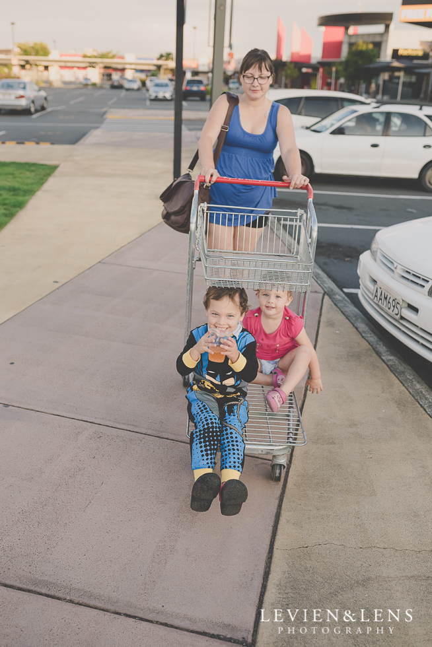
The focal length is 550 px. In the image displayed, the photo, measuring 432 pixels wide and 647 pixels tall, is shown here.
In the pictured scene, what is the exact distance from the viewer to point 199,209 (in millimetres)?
3297

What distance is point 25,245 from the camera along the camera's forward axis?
6.75 metres

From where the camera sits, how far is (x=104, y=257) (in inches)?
253

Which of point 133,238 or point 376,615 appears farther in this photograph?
point 133,238

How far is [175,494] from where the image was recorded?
2.88m

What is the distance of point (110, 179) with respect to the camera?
10.9 meters

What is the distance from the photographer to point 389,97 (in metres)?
49.9

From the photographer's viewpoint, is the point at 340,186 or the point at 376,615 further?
the point at 340,186

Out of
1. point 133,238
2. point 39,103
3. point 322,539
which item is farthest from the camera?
point 39,103

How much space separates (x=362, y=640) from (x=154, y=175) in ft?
34.5

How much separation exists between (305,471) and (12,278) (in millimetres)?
3852

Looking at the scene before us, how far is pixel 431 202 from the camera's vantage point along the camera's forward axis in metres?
11.0

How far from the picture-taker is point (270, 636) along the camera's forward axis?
7.05 feet

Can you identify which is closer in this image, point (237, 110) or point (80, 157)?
point (237, 110)

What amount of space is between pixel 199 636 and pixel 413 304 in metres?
2.87

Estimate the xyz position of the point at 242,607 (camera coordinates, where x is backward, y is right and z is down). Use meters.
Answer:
(-2.26, 0.11, 1.16)

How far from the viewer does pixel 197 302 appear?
5273 millimetres

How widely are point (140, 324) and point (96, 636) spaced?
114 inches

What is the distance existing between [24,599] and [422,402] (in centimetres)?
285

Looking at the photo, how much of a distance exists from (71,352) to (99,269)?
1988 millimetres

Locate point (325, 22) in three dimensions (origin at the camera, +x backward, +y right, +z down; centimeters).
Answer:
(-5550, 1096, -3023)

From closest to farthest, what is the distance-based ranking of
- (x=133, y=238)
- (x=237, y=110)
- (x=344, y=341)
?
(x=237, y=110), (x=344, y=341), (x=133, y=238)

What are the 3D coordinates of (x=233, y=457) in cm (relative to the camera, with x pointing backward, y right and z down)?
(-272, 9, 66)
